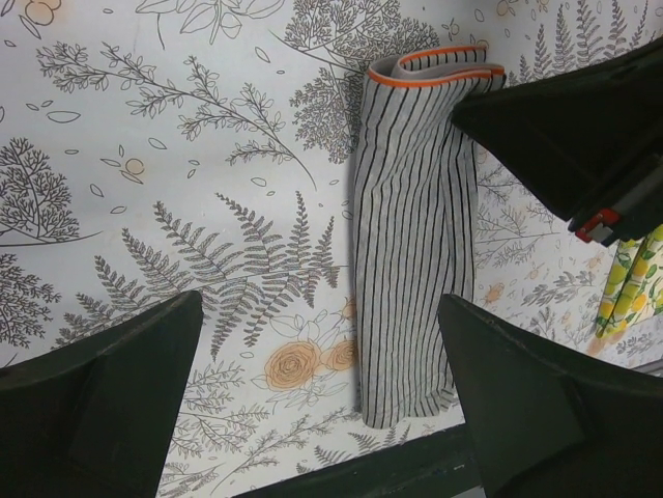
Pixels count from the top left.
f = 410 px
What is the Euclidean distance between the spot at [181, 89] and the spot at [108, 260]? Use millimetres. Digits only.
86
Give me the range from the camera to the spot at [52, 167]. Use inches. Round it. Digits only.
7
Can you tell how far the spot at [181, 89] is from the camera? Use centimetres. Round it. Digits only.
18
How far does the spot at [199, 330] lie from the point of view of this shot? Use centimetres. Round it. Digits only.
15
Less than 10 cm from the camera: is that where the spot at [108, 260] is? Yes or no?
No.
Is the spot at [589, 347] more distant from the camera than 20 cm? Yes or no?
Yes.
